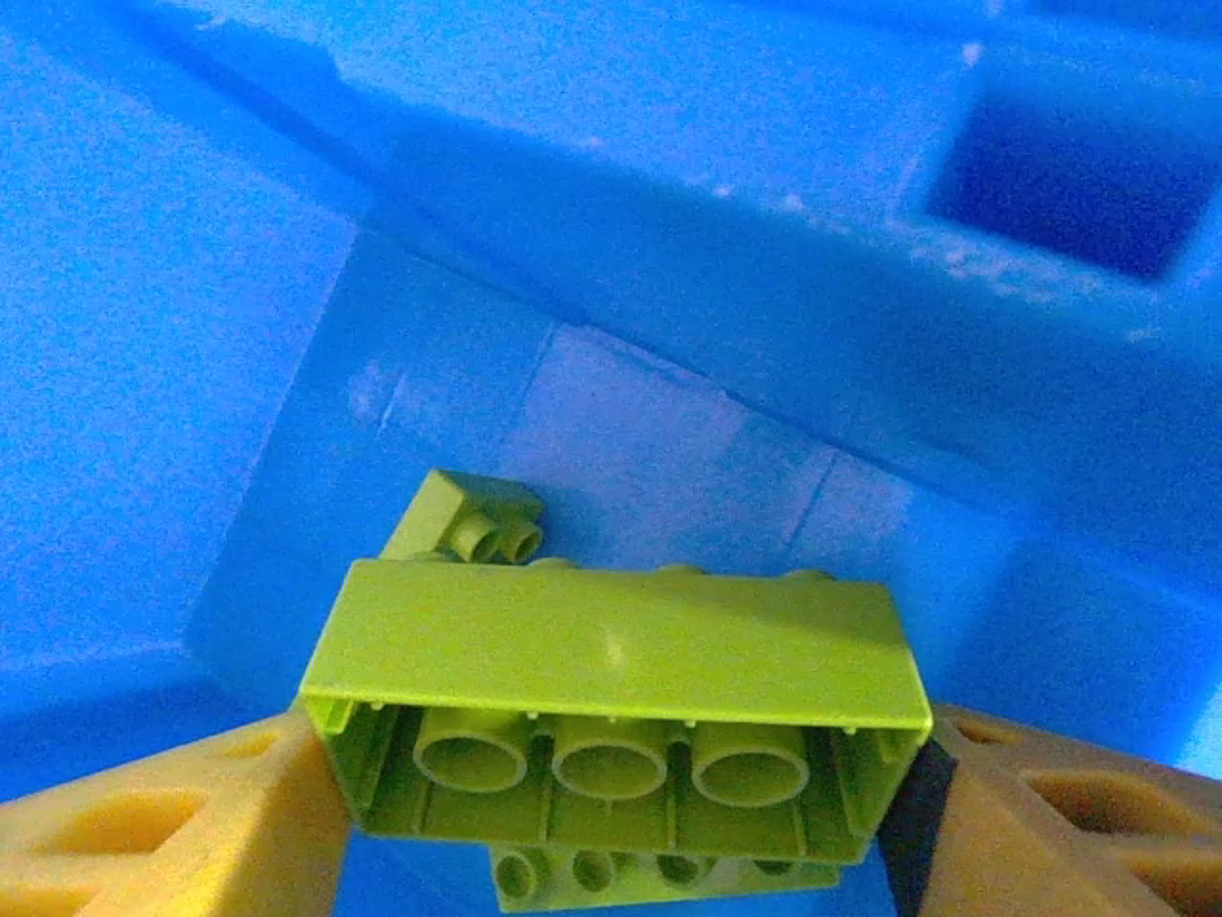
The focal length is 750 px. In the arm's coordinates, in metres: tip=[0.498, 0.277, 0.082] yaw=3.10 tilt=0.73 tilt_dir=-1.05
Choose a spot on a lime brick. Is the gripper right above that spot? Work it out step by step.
Lime brick: at (608, 648)
Going straight down, the gripper lands at: (614, 744)
Error right in the picture ≈ 0.005 m
Error up in the picture ≈ 0.013 m
Picture right, in the arm's axes = (cos(yaw), sin(yaw)) = (cos(3.10), sin(3.10)) = (-0.999, 0.042)
Picture up, in the arm's axes = (-sin(yaw), cos(yaw)) = (-0.042, -0.999)
Move = error right × picture right + error up × picture up = 0.005 × (-0.999, 0.042) + 0.013 × (-0.042, -0.999) = (-0.006, -0.013) m
Goal = tip + move = (0.498, 0.277) + (-0.006, -0.013) = (0.492, 0.264) m
Length of the move = √((-0.006)² + (-0.013)²) = 0.014 m
Lined up (within 0.02 m)? 0.014 < 0.02, so yes
